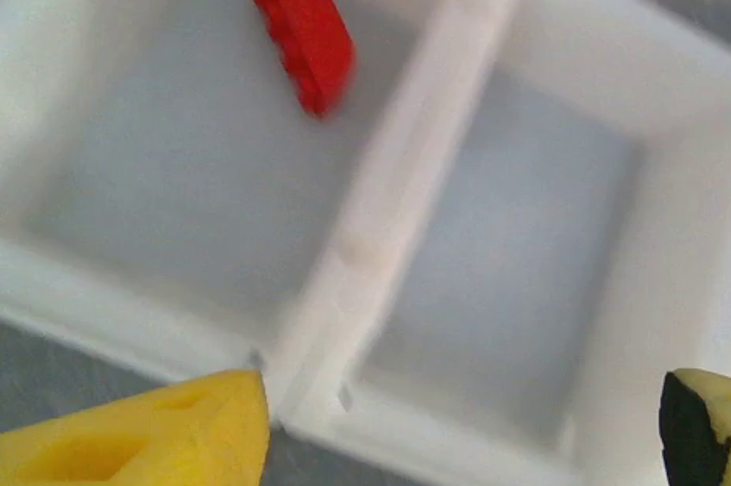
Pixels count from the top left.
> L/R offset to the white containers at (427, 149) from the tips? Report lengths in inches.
It comes to 0.4 inches left.
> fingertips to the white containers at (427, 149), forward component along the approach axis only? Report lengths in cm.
Around 10.2 centimeters forward.
